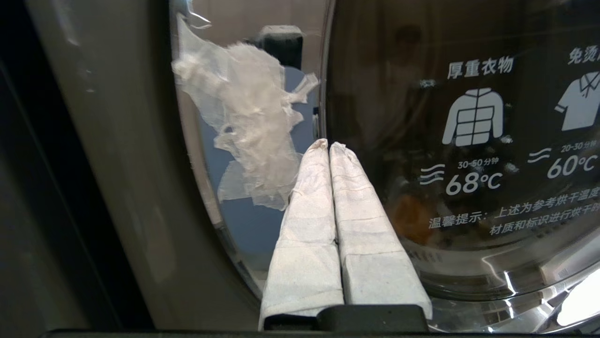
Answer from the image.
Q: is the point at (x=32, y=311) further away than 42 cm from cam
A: no
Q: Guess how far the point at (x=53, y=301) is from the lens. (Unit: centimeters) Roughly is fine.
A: 23 cm
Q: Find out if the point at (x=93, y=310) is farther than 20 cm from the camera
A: yes
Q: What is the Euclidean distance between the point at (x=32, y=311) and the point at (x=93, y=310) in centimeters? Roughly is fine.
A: 4 cm
